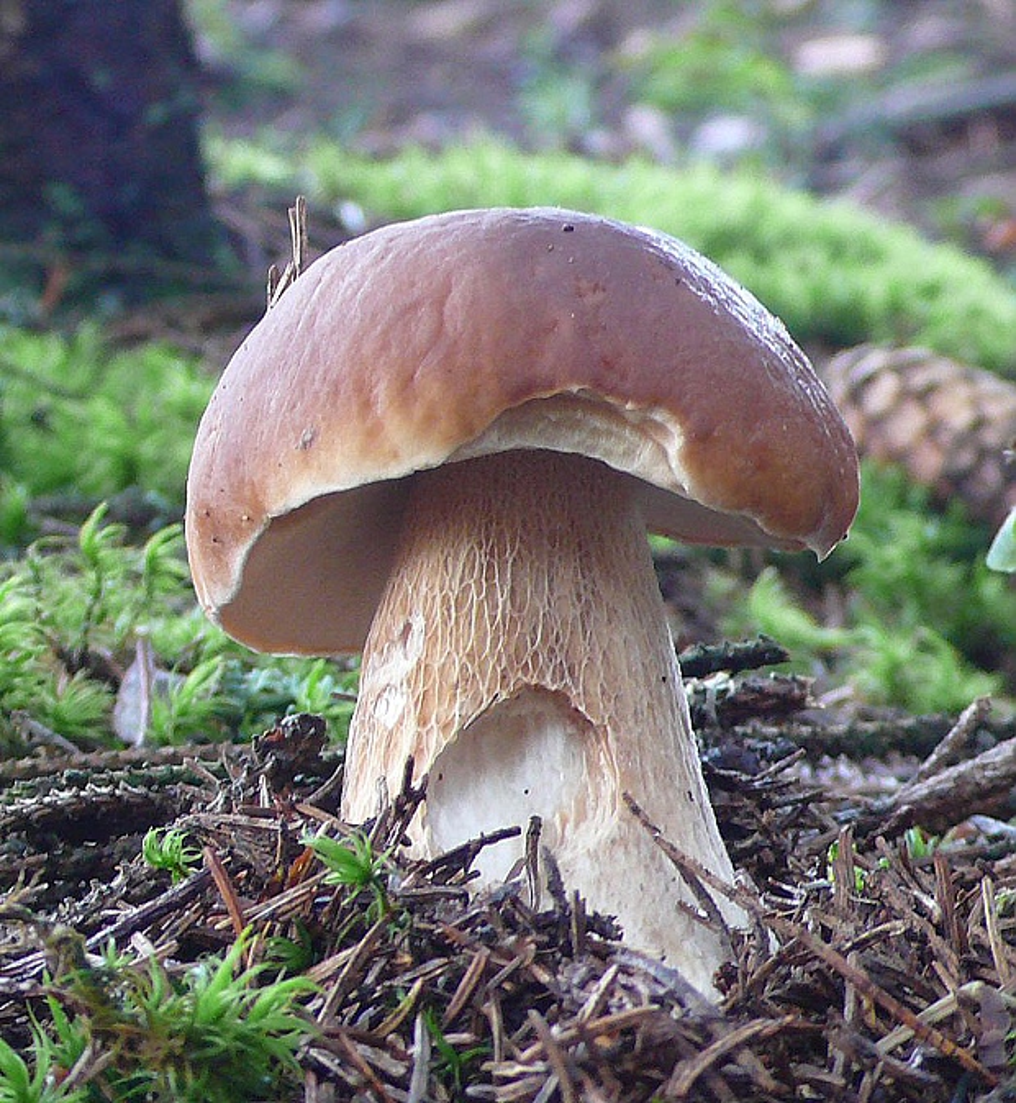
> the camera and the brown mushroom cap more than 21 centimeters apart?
Yes.
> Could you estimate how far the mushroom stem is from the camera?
~32.9 centimeters.
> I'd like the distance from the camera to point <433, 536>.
~34.2 centimeters.
